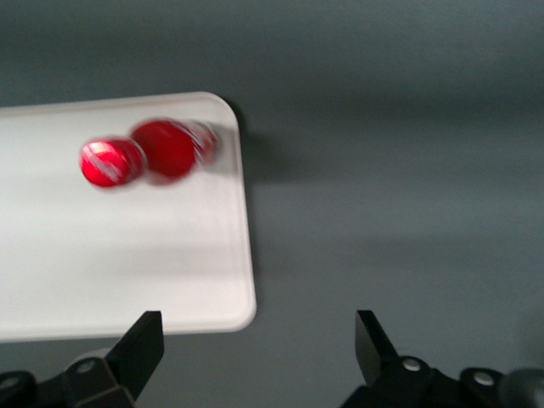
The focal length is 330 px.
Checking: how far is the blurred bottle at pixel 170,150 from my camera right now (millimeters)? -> 208 mm.
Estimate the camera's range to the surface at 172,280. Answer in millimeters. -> 377 mm.
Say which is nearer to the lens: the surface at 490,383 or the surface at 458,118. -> The surface at 490,383.
